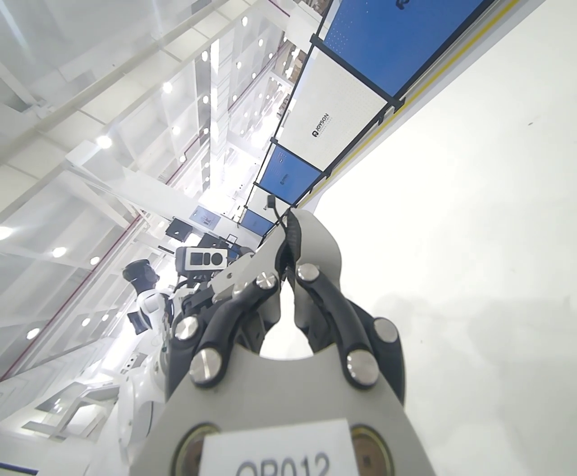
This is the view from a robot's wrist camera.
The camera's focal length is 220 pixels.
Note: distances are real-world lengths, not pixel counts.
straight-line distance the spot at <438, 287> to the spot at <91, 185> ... 26.9 feet
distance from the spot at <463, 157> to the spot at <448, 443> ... 0.9 feet
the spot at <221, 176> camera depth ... 26.9 feet
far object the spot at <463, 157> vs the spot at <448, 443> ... The spot at <463, 157>
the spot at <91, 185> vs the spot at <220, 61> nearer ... The spot at <91, 185>
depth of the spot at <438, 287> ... 0.7 feet
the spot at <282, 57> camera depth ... 27.9 feet
